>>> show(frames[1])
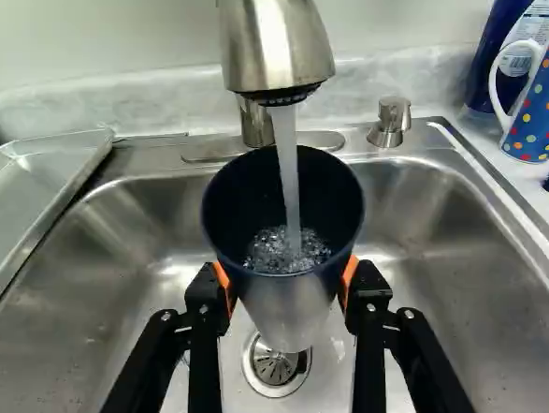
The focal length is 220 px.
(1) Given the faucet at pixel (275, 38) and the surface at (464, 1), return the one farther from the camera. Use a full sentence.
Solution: Looking at the faucet at pixel (275, 38) and the surface at (464, 1), the one further back is the surface at (464, 1).
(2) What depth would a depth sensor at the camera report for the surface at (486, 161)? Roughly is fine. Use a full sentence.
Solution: Relative to the camera, the surface at (486, 161) sits at a depth of 0.29 m.
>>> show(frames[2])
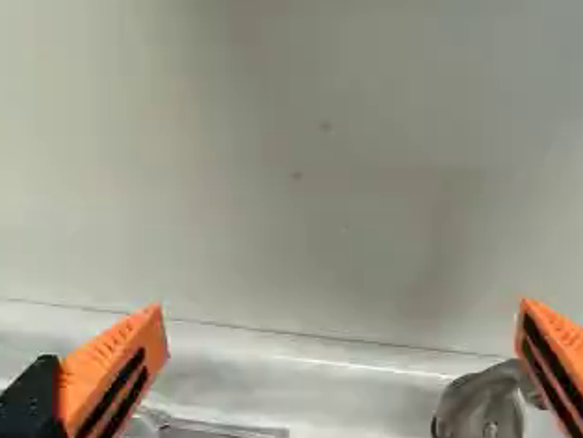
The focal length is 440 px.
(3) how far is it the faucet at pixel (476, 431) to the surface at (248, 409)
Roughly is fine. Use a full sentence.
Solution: The straight-line distance between the faucet at pixel (476, 431) and the surface at (248, 409) is 0.26 m.
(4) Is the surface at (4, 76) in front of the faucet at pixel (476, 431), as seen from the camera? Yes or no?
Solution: no
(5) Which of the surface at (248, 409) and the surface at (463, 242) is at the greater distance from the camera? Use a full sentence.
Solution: Of the surface at (248, 409) and the surface at (463, 242), the one with the larger depth is the surface at (248, 409).
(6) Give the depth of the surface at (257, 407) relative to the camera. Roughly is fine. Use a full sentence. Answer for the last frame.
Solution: Along the camera's viewing axis, the surface at (257, 407) is 0.43 m out.
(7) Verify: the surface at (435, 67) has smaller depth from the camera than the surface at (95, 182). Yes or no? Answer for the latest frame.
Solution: yes
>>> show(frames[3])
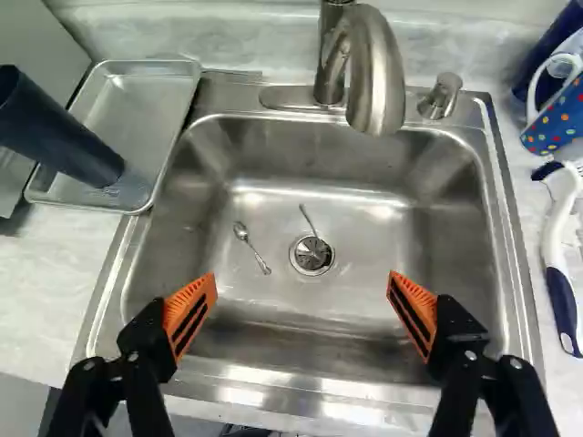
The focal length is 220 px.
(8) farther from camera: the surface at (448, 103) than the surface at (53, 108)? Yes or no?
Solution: yes
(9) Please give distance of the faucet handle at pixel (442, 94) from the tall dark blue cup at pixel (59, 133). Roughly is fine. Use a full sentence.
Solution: Between the faucet handle at pixel (442, 94) and the tall dark blue cup at pixel (59, 133), the distance is 0.56 m.
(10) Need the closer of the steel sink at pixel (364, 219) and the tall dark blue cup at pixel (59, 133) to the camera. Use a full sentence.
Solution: Checking the steel sink at pixel (364, 219) against the tall dark blue cup at pixel (59, 133), the one with less depth is the tall dark blue cup.
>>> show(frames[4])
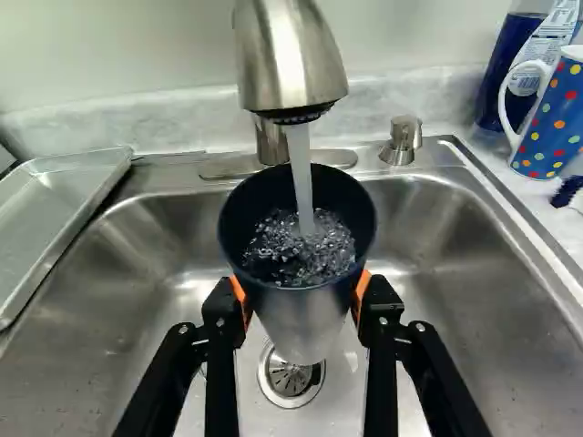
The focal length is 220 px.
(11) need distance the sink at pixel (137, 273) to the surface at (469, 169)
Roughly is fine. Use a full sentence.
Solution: The vector from the sink at pixel (137, 273) to the surface at (469, 169) has a length of 0.55 m.
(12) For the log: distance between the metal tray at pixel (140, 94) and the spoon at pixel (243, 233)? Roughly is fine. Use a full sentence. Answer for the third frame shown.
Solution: The vector from the metal tray at pixel (140, 94) to the spoon at pixel (243, 233) has a length of 0.35 m.
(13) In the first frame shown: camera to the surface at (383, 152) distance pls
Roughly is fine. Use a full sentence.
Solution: The distance from the camera to the surface at (383, 152) is 0.32 m.
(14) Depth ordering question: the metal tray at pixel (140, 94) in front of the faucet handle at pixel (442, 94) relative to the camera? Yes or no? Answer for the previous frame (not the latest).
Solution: no
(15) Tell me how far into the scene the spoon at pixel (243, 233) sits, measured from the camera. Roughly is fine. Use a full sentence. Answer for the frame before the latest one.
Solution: The picture puts the spoon at pixel (243, 233) at a depth of 0.55 m.
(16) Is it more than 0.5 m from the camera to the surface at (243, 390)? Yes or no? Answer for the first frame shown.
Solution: no
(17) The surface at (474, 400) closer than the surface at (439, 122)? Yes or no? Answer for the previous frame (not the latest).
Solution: yes
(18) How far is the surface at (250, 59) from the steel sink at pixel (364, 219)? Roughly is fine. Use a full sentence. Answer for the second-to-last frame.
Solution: The distance from the surface at (250, 59) to the steel sink at pixel (364, 219) is 0.43 m.
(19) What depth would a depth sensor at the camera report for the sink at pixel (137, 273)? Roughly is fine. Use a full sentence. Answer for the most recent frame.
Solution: The sink at pixel (137, 273) has a depth from the camera of 0.36 m.
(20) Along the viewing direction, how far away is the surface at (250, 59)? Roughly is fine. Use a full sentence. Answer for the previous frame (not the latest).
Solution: The estimated depth of the surface at (250, 59) from the camera is 0.43 m.
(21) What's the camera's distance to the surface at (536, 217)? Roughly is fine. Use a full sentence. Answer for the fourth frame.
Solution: The camera sees the surface at (536, 217) at a depth of 0.25 m.
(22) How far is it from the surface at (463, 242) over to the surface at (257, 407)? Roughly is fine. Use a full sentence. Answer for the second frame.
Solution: In the real scene, the surface at (463, 242) and the surface at (257, 407) are separated by 0.26 m, point to point.
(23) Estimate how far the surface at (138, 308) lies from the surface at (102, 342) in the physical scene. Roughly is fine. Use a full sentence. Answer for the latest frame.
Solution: The distance separating the surface at (102, 342) and the surface at (138, 308) is roughly 0.07 m.
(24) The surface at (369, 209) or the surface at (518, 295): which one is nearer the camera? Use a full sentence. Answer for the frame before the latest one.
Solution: Of the surface at (369, 209) and the surface at (518, 295), the lower depth value goes to the surface at (518, 295).
